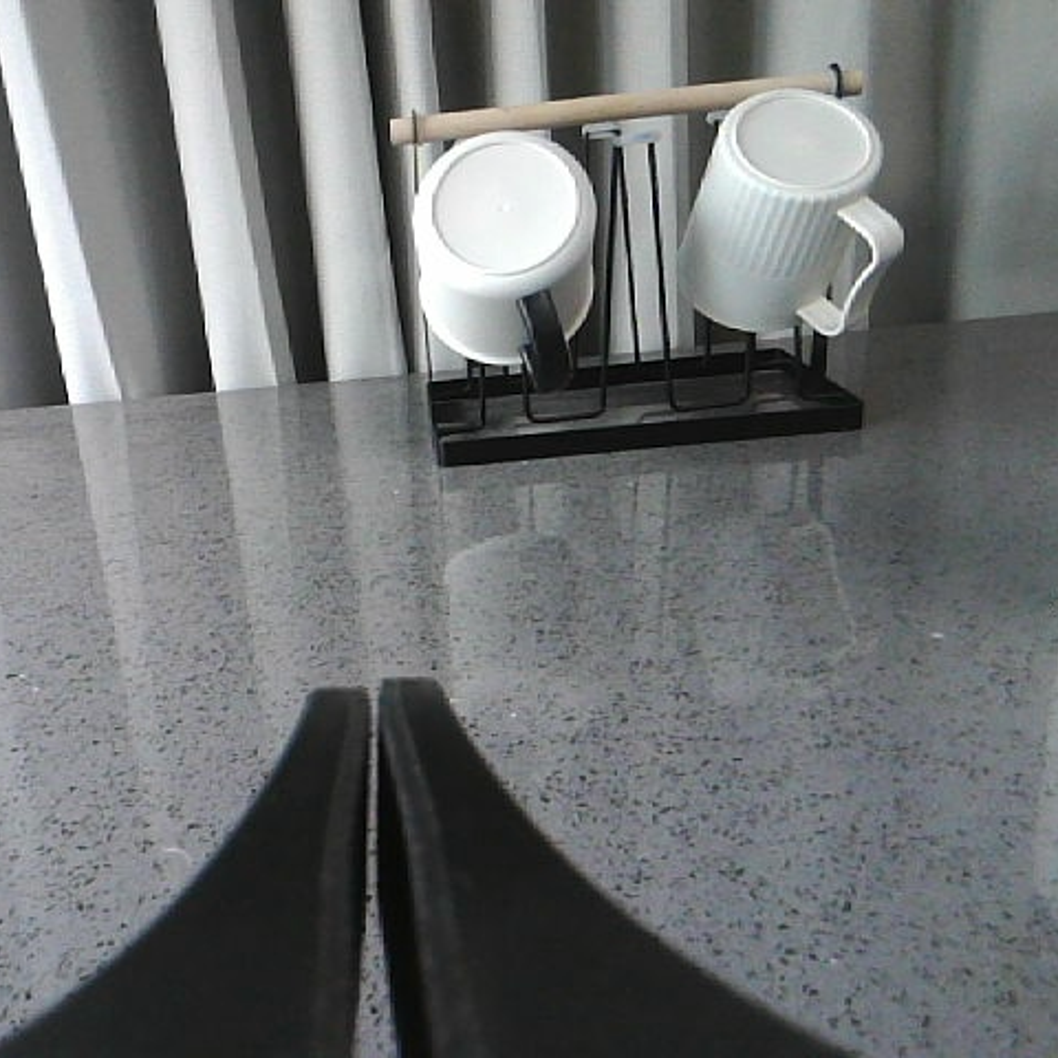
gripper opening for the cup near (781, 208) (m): 0.10
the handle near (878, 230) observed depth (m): 0.50
